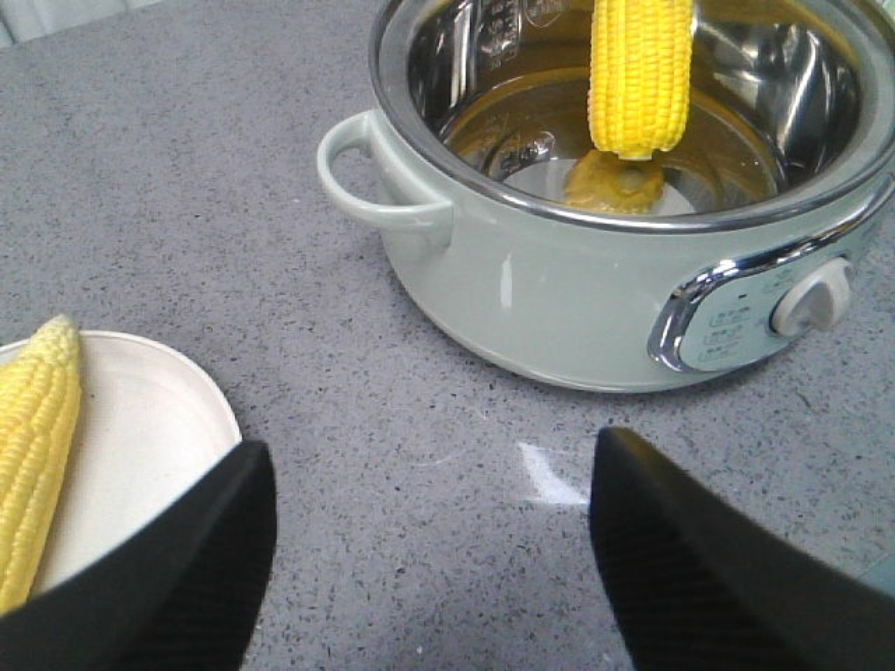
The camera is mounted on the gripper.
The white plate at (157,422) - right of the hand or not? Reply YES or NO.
NO

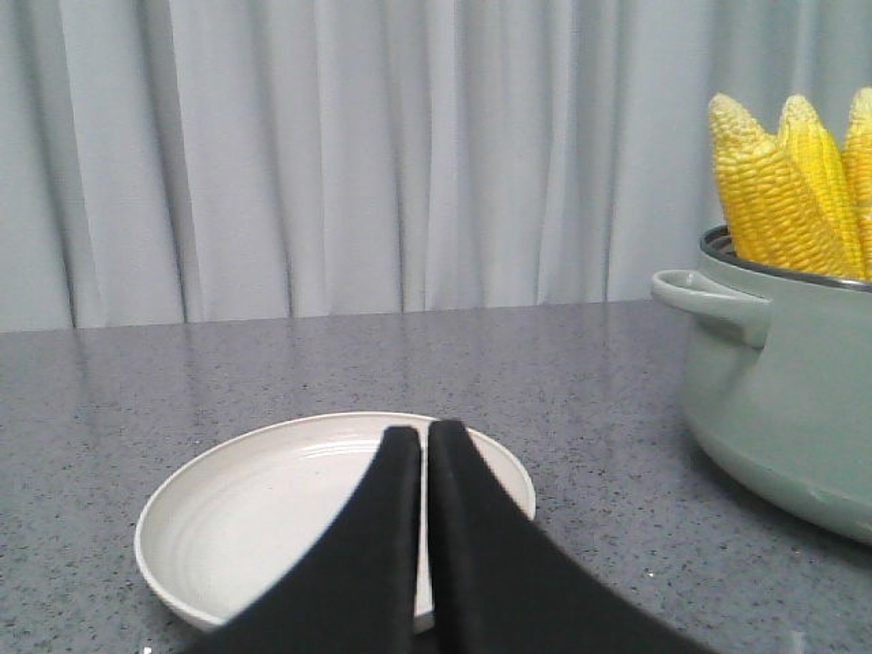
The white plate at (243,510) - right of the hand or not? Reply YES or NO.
NO

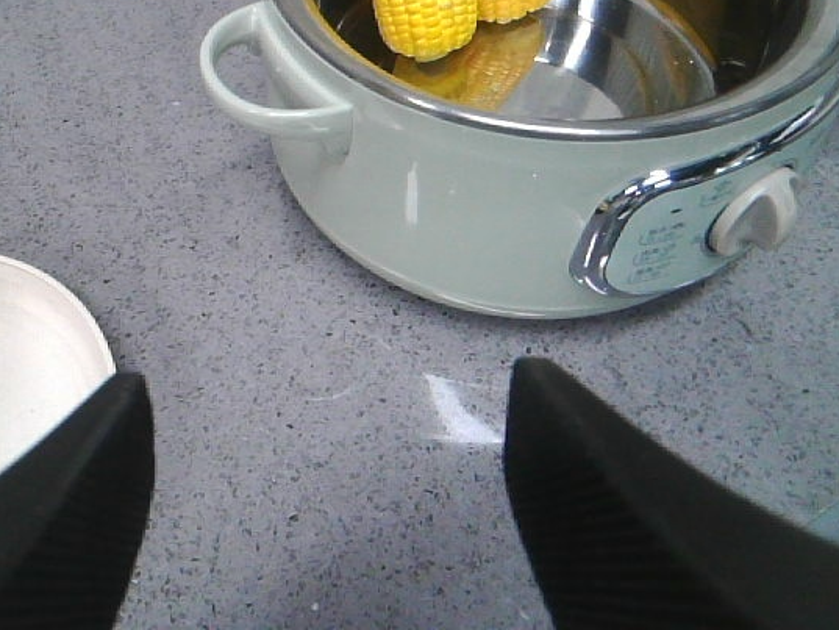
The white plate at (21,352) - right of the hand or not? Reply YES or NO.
NO

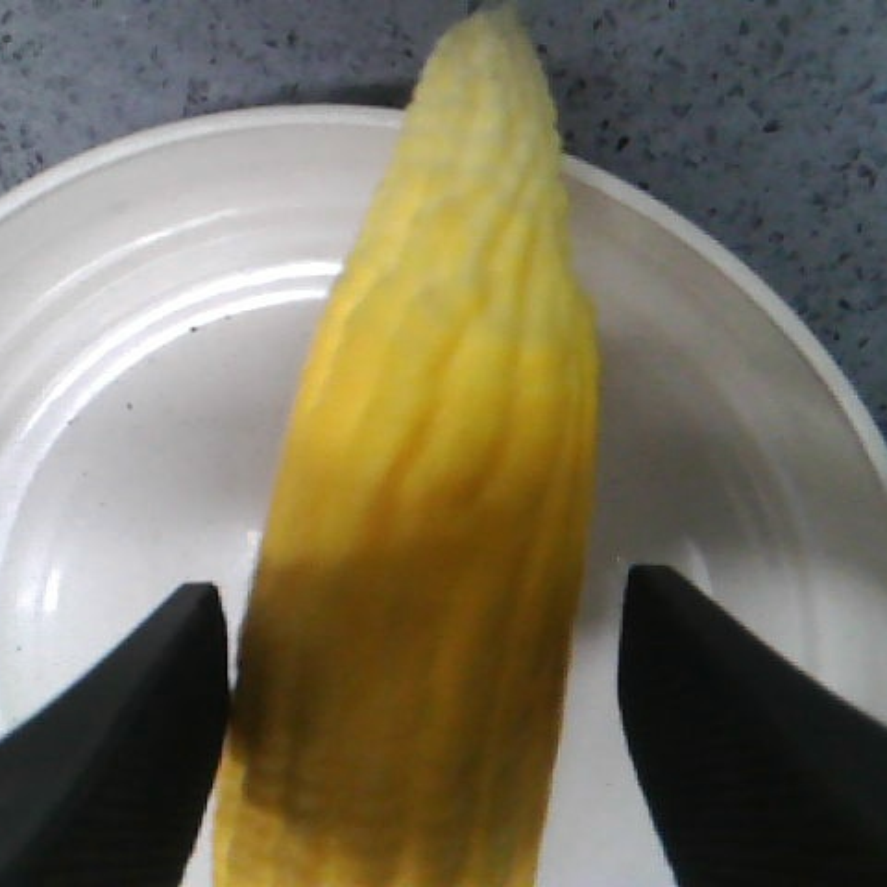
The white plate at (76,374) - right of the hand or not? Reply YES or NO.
NO

